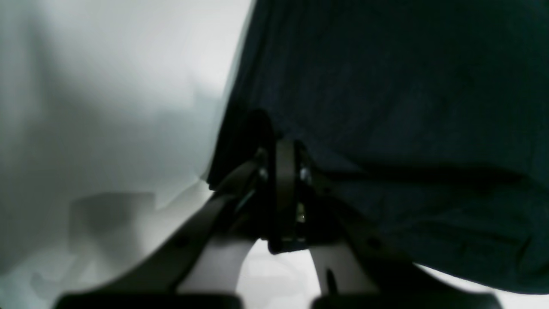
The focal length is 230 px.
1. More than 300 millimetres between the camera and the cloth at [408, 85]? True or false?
false
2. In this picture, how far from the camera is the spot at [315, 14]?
roughly 170 millimetres
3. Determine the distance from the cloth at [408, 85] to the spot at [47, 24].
roughly 251 millimetres
